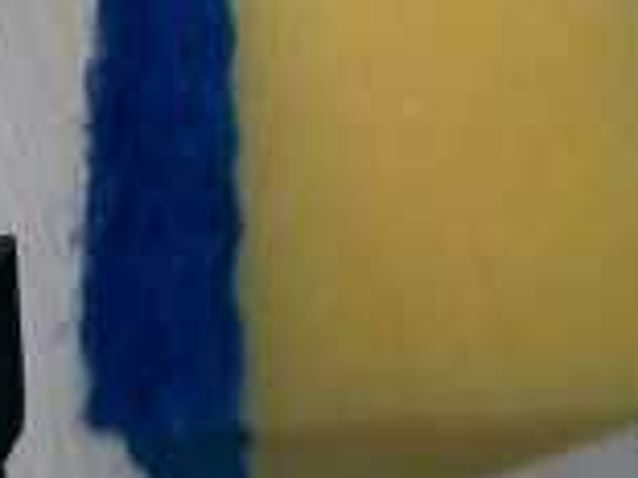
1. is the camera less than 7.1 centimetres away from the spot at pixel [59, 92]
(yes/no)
no
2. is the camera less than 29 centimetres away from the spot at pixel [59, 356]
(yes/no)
yes
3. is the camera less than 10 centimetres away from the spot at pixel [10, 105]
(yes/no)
no
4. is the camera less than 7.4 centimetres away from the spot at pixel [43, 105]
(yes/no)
no
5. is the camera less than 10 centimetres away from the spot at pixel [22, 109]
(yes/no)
no
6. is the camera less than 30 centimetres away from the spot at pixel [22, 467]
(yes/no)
yes
